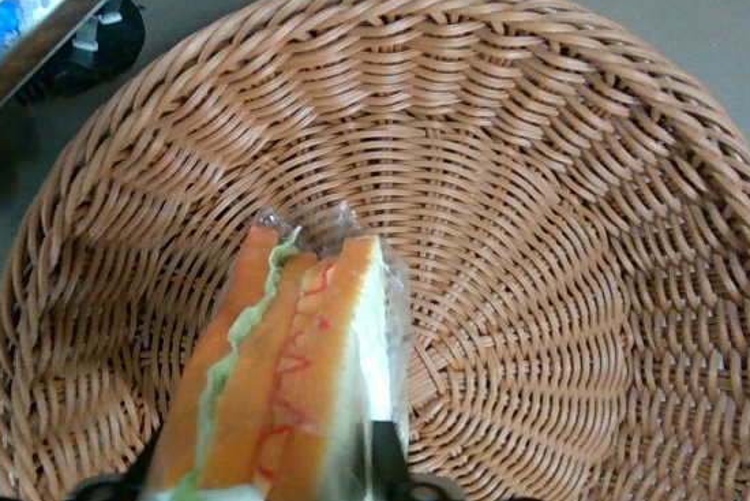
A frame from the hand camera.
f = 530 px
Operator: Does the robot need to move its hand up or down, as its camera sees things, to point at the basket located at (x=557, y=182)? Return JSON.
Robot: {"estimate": "up"}
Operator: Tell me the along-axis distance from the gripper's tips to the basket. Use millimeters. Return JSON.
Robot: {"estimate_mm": 74}
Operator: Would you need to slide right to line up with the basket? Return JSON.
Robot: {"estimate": true}
